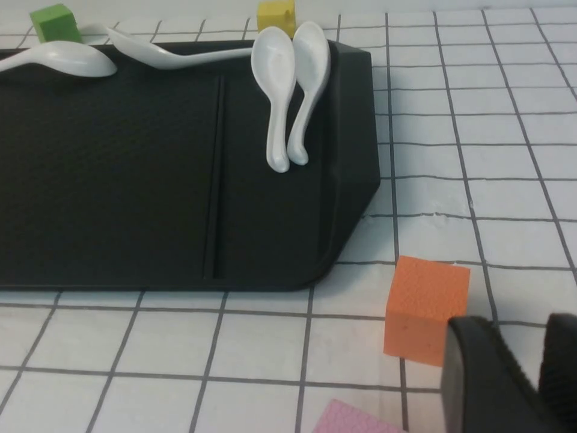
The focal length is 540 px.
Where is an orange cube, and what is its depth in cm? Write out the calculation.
Position in the image: (430, 286)
Endpoints: (416, 361), (435, 262)
Size in pixels = √((435 − 416)² + (361 − 262)²) = 101 px
Real size ≈ 4.6 cm
Distance from the camera = focal length × real size ÷ size in pixels = 540 × 4.6 ÷ 101 = 24.6 cm
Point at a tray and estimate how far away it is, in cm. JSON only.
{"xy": [88, 182], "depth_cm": 36.4}
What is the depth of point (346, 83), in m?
0.390
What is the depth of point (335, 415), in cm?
20.4
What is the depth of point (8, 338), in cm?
27.9
